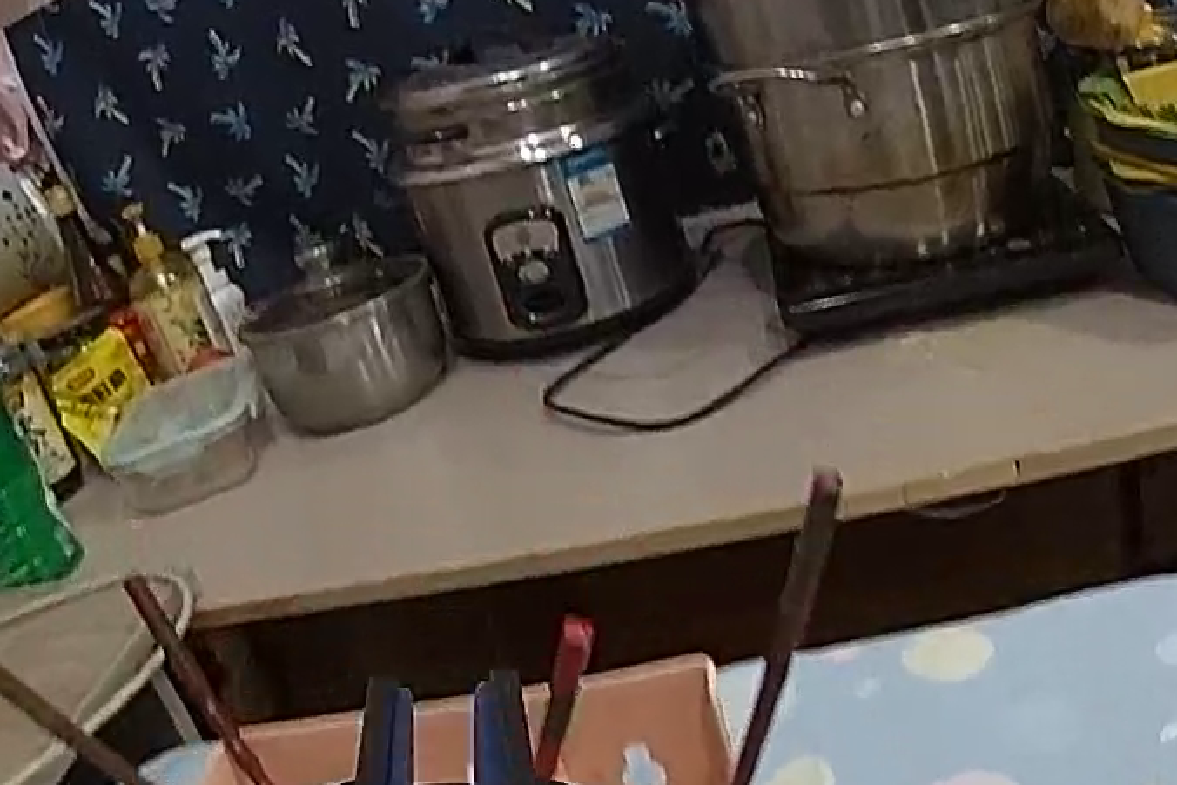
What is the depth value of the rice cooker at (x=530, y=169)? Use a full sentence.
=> The camera sees the rice cooker at (x=530, y=169) at a depth of 88.0 cm.
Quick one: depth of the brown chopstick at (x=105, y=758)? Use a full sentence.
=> The distance between the lens and the brown chopstick at (x=105, y=758) is 33.8 cm.
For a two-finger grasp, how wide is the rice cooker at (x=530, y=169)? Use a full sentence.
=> The breadth of the rice cooker at (x=530, y=169) is about 22.8 cm.
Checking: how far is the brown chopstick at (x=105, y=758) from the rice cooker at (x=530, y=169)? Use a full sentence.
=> Taking depth into account, the brown chopstick at (x=105, y=758) and the rice cooker at (x=530, y=169) are 66.3 cm apart.
